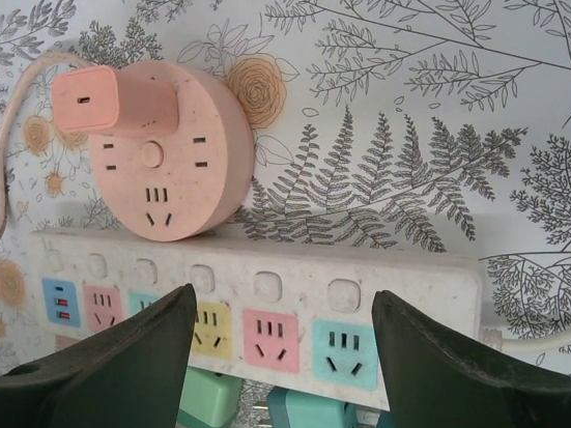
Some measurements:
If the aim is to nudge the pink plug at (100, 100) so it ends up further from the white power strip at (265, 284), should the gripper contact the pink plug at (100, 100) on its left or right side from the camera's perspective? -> right
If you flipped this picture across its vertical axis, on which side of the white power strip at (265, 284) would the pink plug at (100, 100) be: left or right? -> right
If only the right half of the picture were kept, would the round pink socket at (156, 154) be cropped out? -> yes
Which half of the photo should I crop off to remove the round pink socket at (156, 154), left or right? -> left
